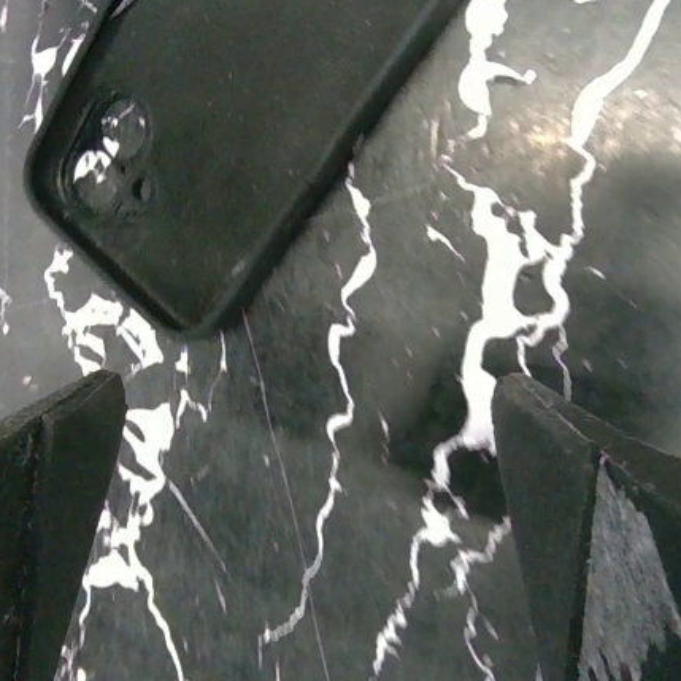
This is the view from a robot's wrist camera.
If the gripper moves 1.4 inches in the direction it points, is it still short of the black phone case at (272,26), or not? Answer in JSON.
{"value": true}

